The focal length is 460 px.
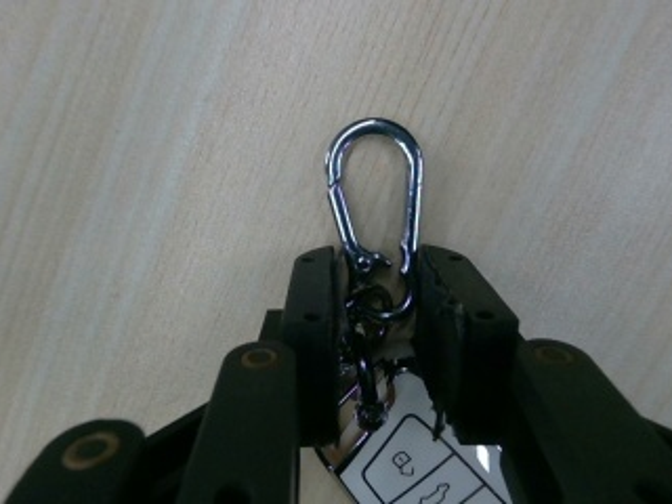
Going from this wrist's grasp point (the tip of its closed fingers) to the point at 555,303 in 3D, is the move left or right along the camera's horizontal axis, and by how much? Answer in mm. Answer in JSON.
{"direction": "right", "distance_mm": 42}

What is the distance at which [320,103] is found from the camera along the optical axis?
104 mm

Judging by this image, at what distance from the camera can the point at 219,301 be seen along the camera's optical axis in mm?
114

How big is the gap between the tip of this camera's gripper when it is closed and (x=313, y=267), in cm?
3.1

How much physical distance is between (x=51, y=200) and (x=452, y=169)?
9.7 centimetres

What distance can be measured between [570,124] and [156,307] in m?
0.108

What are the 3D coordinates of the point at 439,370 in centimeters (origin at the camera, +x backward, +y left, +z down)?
(-7.9, -1.8, 2.1)

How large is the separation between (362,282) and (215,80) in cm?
5.7

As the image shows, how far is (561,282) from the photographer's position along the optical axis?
109 mm

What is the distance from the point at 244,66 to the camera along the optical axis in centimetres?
10.4

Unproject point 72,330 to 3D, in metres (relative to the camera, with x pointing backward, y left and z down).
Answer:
(-0.118, 0.068, 0.020)

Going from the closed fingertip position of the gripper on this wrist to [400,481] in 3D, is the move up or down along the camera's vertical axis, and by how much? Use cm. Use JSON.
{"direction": "down", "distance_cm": 4.1}

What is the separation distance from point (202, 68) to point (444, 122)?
0.057 m

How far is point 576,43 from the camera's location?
99 millimetres

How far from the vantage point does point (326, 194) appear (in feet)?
0.354

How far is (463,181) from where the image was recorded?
4.17 inches

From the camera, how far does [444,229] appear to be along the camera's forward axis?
0.108 meters

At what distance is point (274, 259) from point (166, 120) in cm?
4.1

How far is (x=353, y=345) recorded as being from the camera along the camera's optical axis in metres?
0.092

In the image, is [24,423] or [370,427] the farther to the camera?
[24,423]

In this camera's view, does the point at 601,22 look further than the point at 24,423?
No

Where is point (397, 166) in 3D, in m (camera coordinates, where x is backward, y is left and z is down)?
(-0.106, -0.014, -0.020)

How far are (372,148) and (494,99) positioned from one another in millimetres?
29

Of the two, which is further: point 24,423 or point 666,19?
point 24,423

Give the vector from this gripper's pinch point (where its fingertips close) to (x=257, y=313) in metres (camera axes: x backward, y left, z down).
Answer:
(-0.001, 0.031, 0.008)
